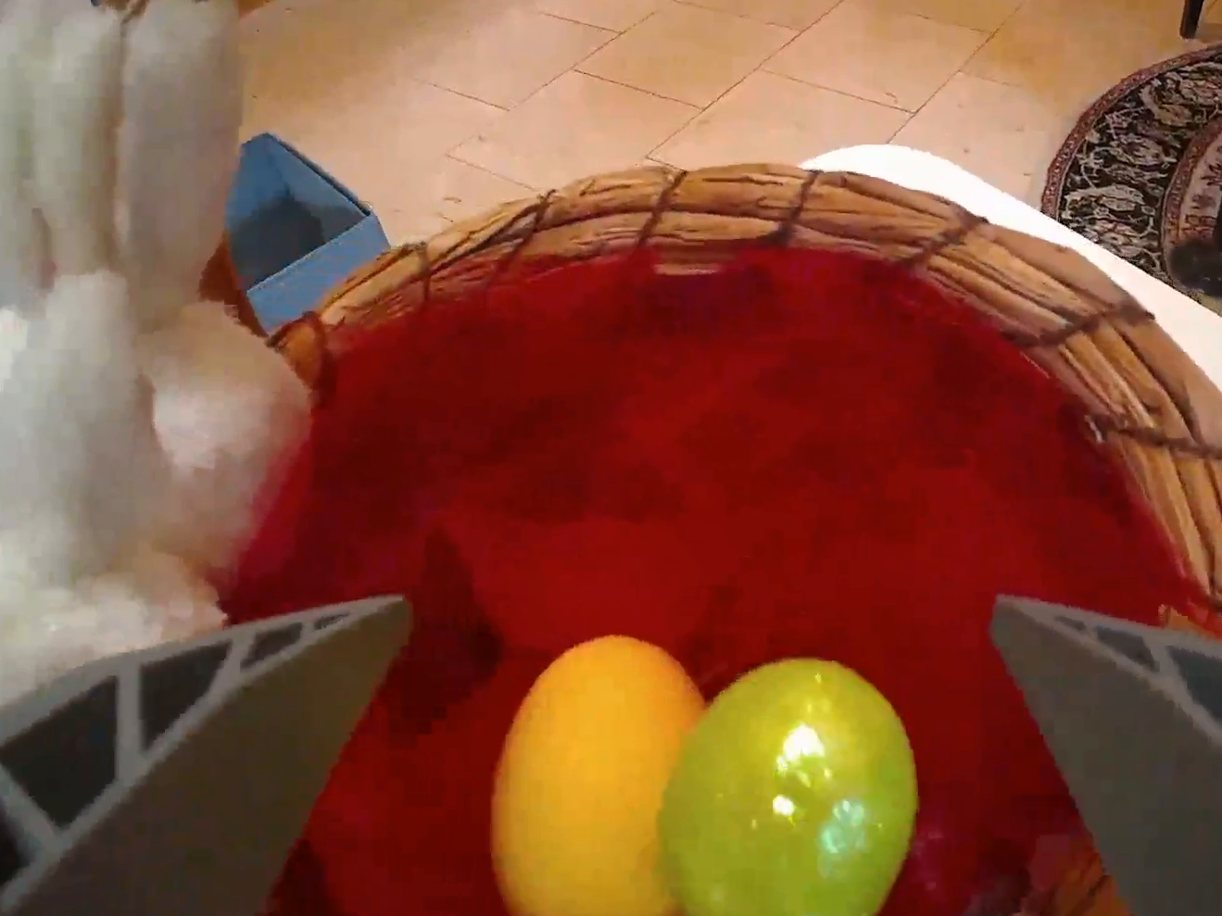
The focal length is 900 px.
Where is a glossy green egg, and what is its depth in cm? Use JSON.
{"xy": [788, 811], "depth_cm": 11.1}
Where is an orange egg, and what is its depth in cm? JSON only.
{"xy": [595, 793], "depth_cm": 13.6}
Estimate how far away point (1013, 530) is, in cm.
17.2
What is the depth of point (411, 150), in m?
1.981
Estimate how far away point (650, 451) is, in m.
0.201
